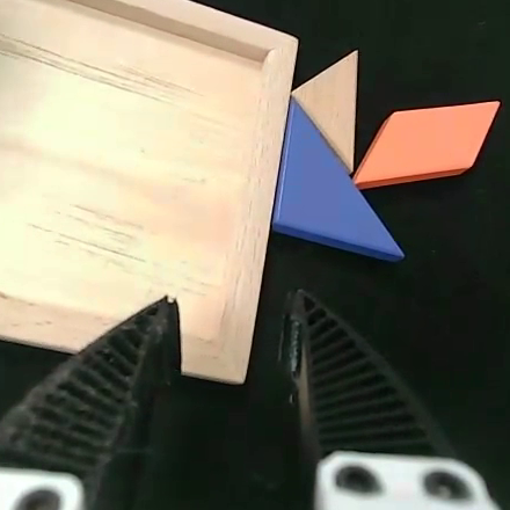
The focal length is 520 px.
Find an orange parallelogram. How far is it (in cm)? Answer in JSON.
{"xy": [427, 141], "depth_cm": 18.9}
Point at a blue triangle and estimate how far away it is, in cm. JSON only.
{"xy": [326, 195], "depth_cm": 17.7}
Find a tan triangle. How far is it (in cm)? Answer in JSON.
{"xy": [334, 102], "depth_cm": 18.8}
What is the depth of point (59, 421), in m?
0.090
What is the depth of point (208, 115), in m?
0.179
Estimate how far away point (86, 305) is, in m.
0.153
